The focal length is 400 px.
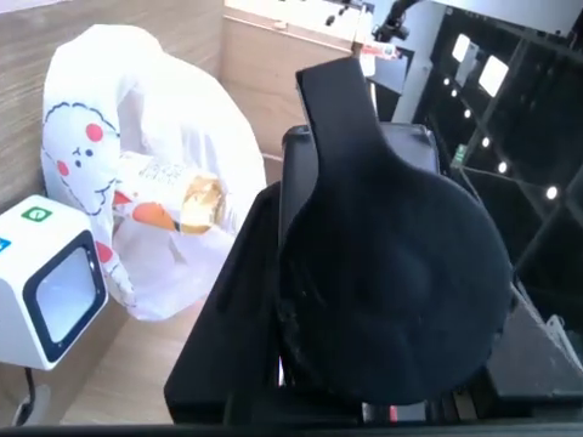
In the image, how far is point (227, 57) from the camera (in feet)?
2.625

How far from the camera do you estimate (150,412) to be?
54.8cm

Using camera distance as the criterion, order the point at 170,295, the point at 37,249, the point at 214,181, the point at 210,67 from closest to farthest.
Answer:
the point at 37,249
the point at 214,181
the point at 170,295
the point at 210,67

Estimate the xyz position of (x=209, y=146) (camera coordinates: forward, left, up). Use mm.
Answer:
(425, 86, 77)

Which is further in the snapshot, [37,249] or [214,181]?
[214,181]

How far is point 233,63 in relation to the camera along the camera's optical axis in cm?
80.5

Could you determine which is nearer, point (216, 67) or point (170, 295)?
point (170, 295)

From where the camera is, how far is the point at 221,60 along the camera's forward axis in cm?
80.4

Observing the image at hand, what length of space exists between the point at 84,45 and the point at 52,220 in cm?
14.8

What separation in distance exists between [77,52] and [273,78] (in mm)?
521

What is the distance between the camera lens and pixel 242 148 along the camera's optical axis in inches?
17.19

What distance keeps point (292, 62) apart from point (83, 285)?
59.6 centimetres

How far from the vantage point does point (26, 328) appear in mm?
307

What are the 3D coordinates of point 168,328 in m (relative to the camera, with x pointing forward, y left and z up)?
(0.660, 0.201, -0.180)

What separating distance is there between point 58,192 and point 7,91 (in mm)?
89

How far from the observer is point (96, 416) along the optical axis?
53.2 cm

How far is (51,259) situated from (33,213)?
0.048m

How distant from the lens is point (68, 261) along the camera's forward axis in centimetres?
34.1

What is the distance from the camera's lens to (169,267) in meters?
0.549

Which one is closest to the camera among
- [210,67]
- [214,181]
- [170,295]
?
[214,181]

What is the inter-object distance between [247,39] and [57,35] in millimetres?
496

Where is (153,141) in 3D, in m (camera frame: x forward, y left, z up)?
(0.426, 0.145, 0.082)

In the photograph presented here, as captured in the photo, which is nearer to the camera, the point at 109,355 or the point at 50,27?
the point at 50,27
